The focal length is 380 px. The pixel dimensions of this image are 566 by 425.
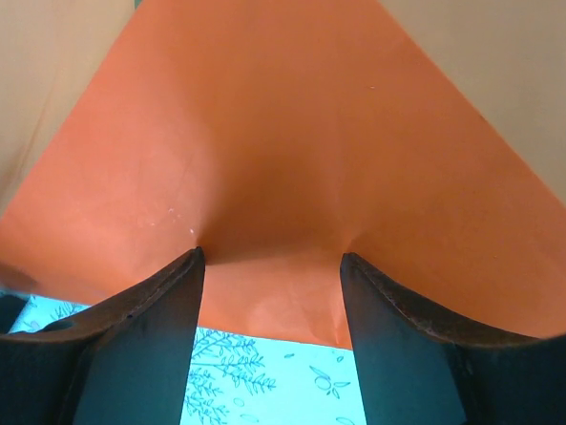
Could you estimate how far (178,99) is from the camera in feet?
0.48

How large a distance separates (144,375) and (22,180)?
0.17 metres

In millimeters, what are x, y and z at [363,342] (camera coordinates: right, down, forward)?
(25, 40, 116)

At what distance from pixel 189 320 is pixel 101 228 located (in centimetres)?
9.0

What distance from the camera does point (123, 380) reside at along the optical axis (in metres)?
0.07

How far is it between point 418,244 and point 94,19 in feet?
0.51

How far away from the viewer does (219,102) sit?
14.2cm

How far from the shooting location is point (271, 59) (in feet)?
0.43

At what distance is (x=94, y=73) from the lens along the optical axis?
0.16 metres

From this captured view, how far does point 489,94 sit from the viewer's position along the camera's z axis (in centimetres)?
11.4

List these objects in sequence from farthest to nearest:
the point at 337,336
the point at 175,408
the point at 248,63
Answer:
the point at 337,336
the point at 248,63
the point at 175,408

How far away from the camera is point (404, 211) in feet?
0.44

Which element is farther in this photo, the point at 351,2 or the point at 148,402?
the point at 351,2

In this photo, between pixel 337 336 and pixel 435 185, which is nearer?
pixel 435 185

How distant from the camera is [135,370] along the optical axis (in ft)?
0.26

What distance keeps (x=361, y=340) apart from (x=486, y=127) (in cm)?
7.7

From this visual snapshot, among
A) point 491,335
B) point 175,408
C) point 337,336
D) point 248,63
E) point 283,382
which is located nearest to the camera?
point 491,335

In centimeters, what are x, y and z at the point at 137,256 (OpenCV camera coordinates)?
(-7.2, 2.2, 18.5)

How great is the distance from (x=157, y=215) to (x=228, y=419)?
127 millimetres

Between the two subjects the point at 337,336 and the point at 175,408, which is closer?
the point at 175,408

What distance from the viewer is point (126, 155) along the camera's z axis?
0.17 meters

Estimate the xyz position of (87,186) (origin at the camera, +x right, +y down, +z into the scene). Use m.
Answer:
(-0.096, -0.013, 0.181)

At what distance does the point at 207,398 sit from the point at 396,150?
0.570ft
